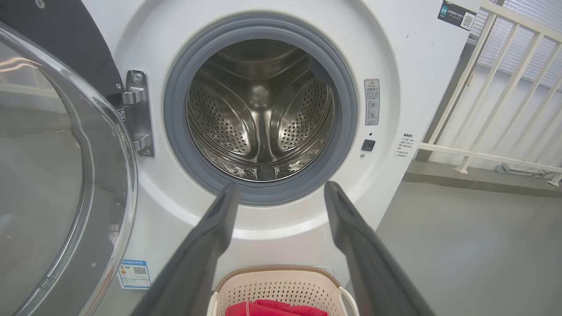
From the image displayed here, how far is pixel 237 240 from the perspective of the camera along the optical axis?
474 millimetres

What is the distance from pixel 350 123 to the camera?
15.51 inches

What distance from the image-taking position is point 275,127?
75.1 cm

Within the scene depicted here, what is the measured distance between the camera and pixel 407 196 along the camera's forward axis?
1288 mm

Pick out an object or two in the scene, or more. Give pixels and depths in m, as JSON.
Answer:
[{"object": "drum", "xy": [259, 113], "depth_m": 0.732}]

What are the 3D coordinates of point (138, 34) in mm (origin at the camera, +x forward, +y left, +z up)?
(291, 204, 193)

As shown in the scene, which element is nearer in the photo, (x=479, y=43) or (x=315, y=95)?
(x=315, y=95)

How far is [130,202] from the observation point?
0.22 meters

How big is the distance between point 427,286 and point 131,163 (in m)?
0.94

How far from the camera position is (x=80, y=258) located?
238 mm

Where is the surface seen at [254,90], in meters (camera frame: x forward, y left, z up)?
(0.699, 0.091, 0.263)

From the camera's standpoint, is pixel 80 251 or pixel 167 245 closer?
pixel 80 251

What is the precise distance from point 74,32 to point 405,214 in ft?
4.27

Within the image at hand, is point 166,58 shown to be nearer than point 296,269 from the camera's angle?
Yes

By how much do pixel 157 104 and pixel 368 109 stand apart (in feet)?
1.19

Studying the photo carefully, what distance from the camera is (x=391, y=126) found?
1.311 feet

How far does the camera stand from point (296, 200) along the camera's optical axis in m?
0.47

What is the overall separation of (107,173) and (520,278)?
1401 mm
